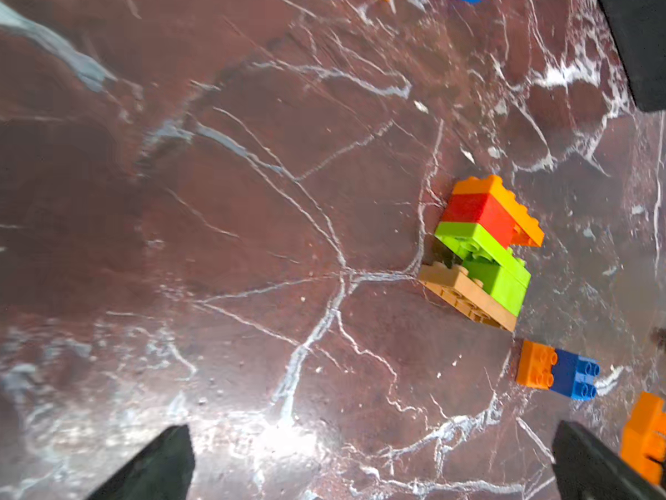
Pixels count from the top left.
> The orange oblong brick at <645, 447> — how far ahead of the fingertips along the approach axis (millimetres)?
52 mm more.
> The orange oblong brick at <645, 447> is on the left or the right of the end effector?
The orange oblong brick at <645, 447>? right.
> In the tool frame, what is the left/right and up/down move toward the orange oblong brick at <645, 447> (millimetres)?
Shift 131 mm right and 79 mm down.
